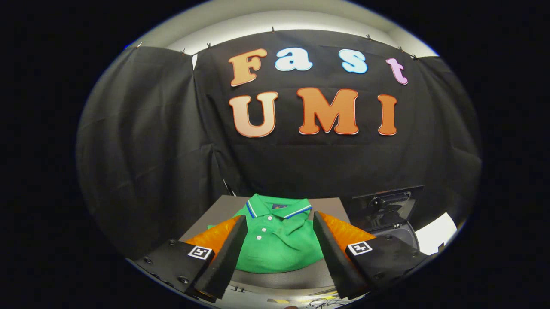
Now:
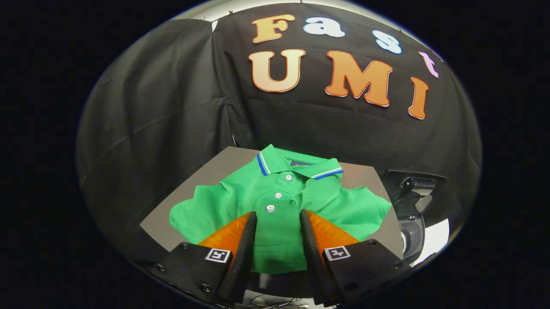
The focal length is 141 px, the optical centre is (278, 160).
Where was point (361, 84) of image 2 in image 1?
[330, 118]
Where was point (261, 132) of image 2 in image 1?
[249, 173]
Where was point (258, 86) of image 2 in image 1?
[240, 132]
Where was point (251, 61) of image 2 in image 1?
[231, 107]
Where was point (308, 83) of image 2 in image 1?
[284, 126]
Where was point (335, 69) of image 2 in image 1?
[306, 108]
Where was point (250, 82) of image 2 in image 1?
[233, 128]
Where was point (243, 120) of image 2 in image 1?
[231, 164]
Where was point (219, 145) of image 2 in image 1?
[212, 190]
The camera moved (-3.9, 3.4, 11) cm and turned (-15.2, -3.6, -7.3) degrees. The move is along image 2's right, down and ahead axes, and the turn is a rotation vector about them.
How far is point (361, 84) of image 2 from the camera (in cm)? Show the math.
In image 1: (330, 118)
Lens distortion: too large to triangulate
Depth ≈ 55.9 cm
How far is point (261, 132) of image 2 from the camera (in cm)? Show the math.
In image 1: (249, 173)
Lens distortion: small
With the camera's turn undone = (249, 173) rotated by (15.2, 3.6, 7.3) degrees = (259, 132)
Shift in x = 259 - 261 = -2 px, too small to triangulate
Depth ≈ 95.8 cm
